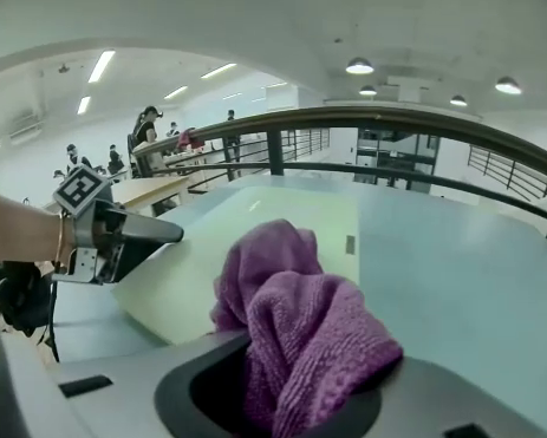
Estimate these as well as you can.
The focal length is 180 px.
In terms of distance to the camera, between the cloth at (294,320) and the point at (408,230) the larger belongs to the point at (408,230).
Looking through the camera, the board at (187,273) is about 6.5 inches away.
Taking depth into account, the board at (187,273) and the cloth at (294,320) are 5.3 inches apart.
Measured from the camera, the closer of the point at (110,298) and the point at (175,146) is the point at (110,298).
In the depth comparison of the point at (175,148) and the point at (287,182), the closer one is the point at (287,182).
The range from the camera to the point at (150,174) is 63.1 inches.
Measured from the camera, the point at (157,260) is 7.4 inches away.
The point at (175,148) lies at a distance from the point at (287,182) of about 38.4 inches.
